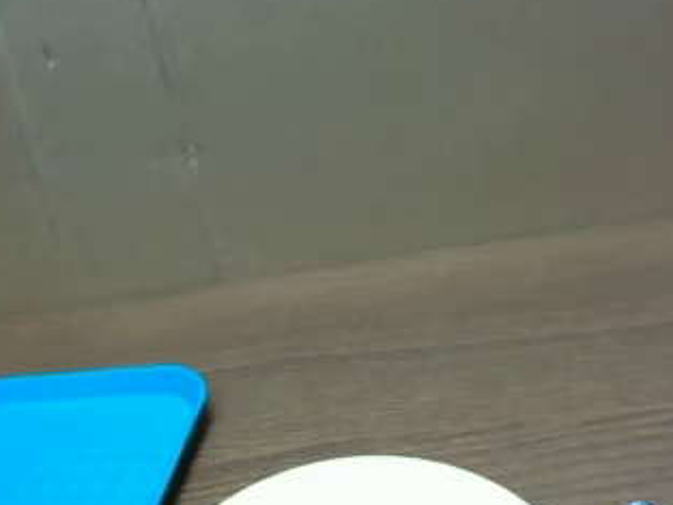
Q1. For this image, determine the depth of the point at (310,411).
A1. about 435 mm

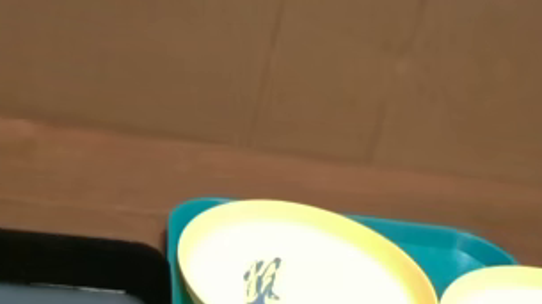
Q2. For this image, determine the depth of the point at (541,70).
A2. about 695 mm

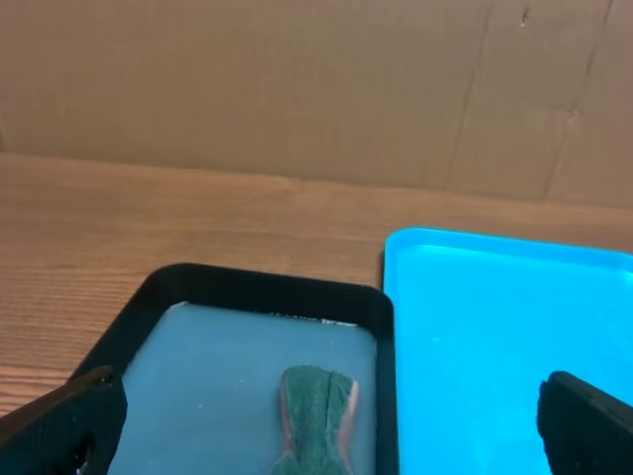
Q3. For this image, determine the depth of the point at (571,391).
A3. about 83 mm

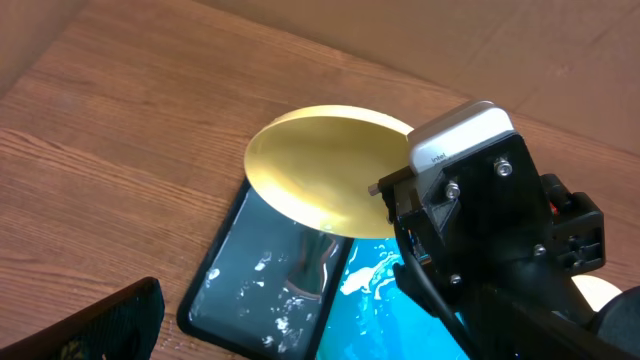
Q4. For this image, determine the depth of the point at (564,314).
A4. about 134 mm

